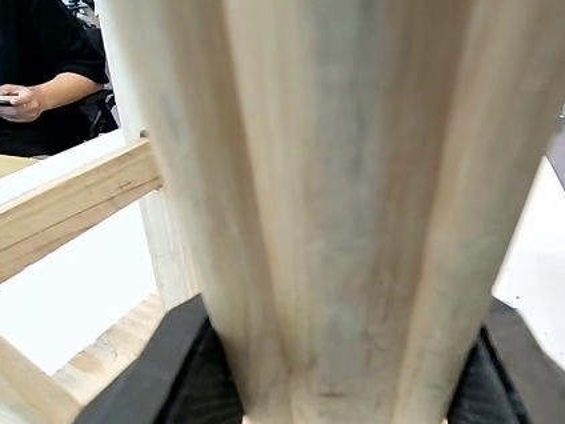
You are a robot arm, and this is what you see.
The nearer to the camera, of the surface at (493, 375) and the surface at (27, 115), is the surface at (493, 375).
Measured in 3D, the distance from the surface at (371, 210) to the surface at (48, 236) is 18.5 cm.
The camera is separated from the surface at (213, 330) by 7.1 cm.
